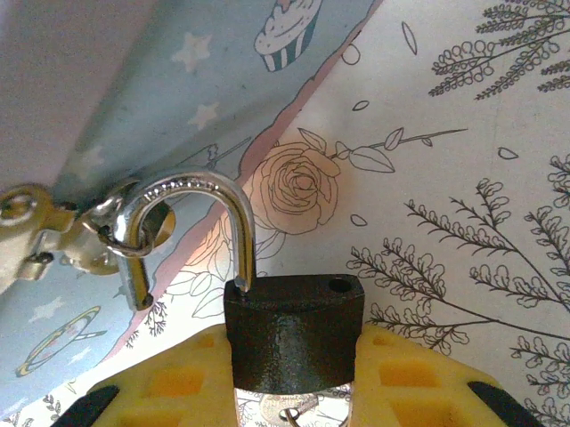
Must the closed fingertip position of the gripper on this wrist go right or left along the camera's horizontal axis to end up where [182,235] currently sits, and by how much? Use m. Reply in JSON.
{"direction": "left", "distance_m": 0.032}

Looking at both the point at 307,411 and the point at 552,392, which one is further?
the point at 307,411

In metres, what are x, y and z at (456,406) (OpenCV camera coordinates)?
(0.028, 0.032, 0.057)

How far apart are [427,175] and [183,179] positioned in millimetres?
58

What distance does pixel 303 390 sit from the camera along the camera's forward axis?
3.29 inches

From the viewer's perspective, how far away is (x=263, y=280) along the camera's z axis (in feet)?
0.293

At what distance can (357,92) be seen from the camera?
9.0 cm

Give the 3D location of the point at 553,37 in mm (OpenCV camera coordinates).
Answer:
(57, -38, 74)

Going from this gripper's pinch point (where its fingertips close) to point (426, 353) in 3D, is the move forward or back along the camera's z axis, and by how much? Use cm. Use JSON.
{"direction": "back", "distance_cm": 2.0}

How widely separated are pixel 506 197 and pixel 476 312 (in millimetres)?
29

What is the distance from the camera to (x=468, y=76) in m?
0.081

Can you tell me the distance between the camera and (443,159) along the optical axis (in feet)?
0.276

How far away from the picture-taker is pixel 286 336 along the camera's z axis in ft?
0.260

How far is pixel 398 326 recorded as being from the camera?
0.301 ft

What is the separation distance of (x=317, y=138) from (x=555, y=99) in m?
0.054

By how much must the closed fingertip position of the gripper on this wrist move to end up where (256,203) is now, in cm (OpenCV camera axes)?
(-1.0, -3.9, 1.0)

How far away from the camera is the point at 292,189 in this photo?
0.099 meters

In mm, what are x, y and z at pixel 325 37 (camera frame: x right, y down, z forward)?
(9, -41, 81)

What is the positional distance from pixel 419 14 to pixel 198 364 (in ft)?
0.310

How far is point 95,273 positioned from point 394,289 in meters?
0.072

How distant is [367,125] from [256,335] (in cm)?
5.9

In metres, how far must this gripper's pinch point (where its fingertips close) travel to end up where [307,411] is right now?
0.026

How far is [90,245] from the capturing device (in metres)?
0.070

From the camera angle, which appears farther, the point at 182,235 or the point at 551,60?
the point at 182,235
